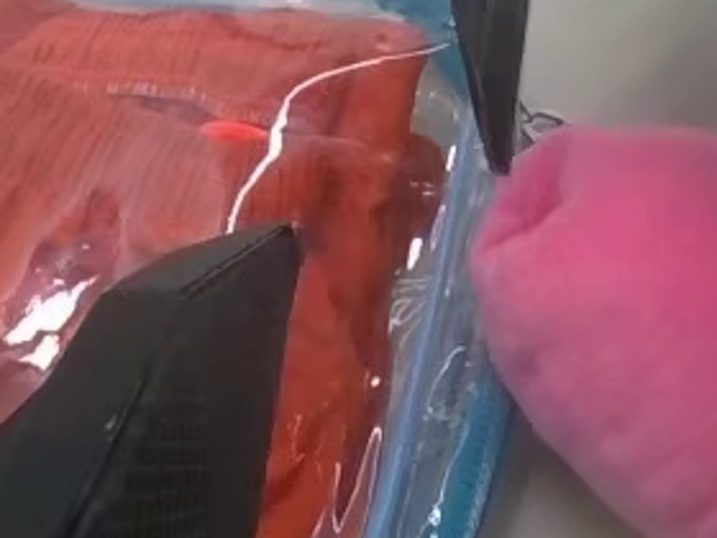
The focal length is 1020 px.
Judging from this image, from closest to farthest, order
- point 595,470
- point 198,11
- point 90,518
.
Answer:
point 90,518 → point 595,470 → point 198,11

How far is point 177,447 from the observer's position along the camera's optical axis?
0.073 meters

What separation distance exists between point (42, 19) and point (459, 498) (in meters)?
0.161

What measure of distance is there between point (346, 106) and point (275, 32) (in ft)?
0.099

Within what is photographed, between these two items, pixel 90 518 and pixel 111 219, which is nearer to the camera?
pixel 90 518

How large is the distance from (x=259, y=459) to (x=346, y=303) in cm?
13.3

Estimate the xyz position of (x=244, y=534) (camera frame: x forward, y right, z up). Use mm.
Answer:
(87, -9, -21)

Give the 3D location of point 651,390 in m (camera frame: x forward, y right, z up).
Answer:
(0.181, 0.053, -0.022)

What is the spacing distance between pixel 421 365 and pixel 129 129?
0.085 meters

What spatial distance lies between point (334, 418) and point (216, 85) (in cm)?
8.4

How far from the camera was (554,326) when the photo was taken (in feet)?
0.627

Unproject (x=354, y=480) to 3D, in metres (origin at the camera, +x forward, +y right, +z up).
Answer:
(0.208, 0.000, -0.042)

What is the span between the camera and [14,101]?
0.244 meters

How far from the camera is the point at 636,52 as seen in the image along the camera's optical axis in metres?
0.288

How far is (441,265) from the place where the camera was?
231 millimetres

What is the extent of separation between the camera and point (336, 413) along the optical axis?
215mm

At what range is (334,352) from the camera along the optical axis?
220 millimetres

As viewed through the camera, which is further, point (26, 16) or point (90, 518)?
point (26, 16)

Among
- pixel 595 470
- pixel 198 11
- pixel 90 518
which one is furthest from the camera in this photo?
pixel 198 11

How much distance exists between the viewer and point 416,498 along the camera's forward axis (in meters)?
0.207

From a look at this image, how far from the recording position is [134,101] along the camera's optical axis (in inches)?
9.55
